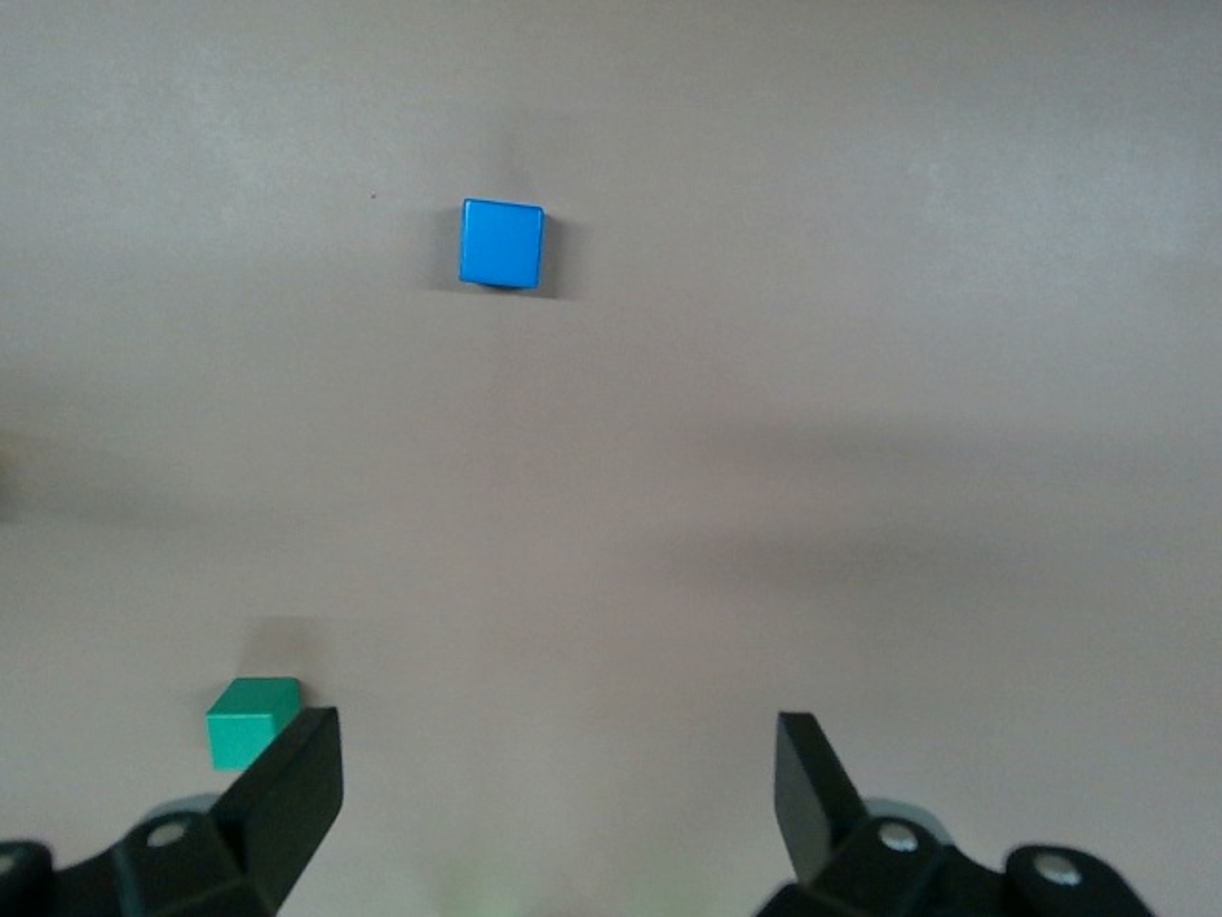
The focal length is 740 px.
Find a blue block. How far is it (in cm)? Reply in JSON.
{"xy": [503, 234], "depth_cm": 45.5}
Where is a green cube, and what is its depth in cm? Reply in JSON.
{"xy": [256, 707], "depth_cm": 54.0}
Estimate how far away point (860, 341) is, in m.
0.535
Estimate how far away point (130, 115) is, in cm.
46.9
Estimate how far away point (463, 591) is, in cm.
56.7
